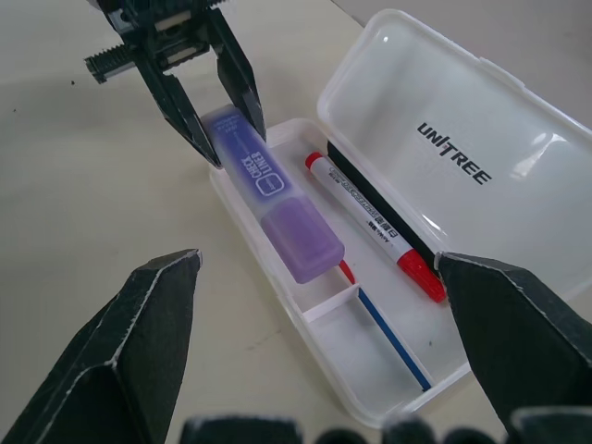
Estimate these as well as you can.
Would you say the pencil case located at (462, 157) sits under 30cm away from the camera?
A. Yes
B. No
A
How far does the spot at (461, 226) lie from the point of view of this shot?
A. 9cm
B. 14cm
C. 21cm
C
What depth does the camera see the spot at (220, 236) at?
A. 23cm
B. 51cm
A
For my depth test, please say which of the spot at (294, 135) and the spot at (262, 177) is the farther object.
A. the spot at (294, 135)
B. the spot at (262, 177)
A
